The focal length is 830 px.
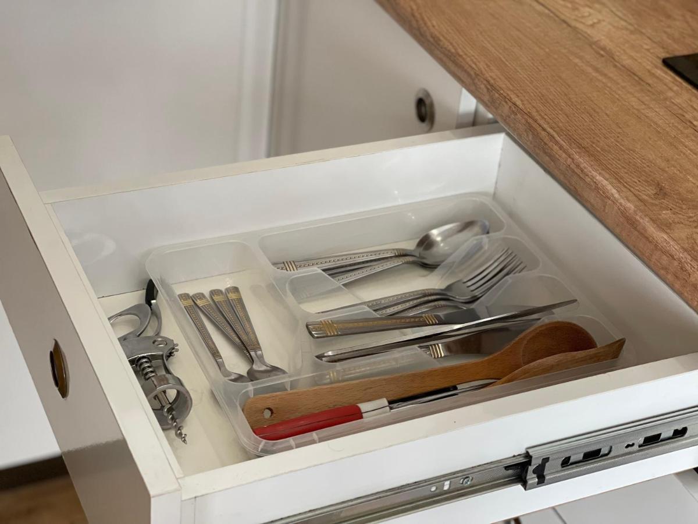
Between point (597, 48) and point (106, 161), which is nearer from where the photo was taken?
point (597, 48)

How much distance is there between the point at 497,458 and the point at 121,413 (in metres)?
0.23

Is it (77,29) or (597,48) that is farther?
(77,29)

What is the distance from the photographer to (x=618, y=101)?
2.35 feet

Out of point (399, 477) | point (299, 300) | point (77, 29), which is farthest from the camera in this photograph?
point (77, 29)

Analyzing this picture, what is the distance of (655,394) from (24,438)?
107 centimetres

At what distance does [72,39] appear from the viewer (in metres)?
1.24

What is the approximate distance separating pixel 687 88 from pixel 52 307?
0.57 m

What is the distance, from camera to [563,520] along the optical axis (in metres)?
0.92

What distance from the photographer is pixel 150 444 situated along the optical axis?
0.45 meters

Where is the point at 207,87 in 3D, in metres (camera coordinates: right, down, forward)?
(-0.24, -0.29, 1.40)

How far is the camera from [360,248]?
812 millimetres

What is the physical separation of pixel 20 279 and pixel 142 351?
0.42 ft

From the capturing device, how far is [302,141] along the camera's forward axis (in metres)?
1.41

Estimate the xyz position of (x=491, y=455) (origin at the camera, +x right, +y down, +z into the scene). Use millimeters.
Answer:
(89, 120, 515)

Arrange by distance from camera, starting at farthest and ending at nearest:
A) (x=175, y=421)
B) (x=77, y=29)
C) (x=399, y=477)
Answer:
(x=77, y=29), (x=175, y=421), (x=399, y=477)

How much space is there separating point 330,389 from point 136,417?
0.17m

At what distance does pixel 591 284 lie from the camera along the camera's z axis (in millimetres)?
741

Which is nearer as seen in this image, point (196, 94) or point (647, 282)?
point (647, 282)

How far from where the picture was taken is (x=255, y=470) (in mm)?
446

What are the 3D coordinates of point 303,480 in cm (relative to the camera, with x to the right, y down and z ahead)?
(-3, 12, 46)

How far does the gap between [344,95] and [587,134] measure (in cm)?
58

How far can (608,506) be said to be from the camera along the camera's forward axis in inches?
34.3
